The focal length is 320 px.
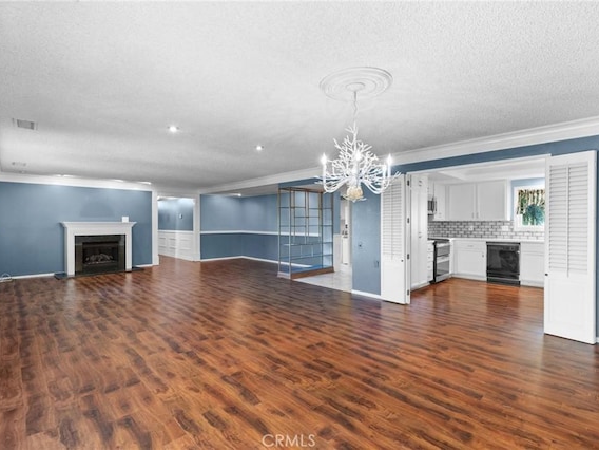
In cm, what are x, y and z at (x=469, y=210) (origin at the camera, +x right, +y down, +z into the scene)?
(400, -33, 762)

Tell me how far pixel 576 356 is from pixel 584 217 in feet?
5.09

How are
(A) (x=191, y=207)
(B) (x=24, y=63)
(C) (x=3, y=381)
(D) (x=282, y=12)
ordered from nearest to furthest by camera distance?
(D) (x=282, y=12) < (B) (x=24, y=63) < (C) (x=3, y=381) < (A) (x=191, y=207)

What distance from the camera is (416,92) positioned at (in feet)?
9.38

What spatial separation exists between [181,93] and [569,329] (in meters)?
5.00

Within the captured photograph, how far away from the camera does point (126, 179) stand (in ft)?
26.9

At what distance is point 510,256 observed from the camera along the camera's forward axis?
6856 millimetres

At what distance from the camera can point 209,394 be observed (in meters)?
2.54

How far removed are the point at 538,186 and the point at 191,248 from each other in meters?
10.00

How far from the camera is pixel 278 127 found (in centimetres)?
387

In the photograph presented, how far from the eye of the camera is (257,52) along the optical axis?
84.8 inches

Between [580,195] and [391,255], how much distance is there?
258cm

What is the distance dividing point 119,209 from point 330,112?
7918mm

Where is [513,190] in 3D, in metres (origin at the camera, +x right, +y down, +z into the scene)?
(4.80, -0.77, 7.32)

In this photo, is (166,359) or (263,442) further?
(166,359)

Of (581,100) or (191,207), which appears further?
(191,207)

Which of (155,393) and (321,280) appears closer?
(155,393)

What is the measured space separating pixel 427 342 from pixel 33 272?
350 inches

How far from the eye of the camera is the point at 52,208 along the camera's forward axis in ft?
26.0

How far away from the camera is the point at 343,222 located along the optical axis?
9166 millimetres

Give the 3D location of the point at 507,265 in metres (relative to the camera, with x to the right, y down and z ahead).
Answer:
(4.42, 0.86, 6.91)

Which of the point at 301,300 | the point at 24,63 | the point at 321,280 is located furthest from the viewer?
the point at 321,280

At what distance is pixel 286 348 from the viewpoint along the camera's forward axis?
11.4ft
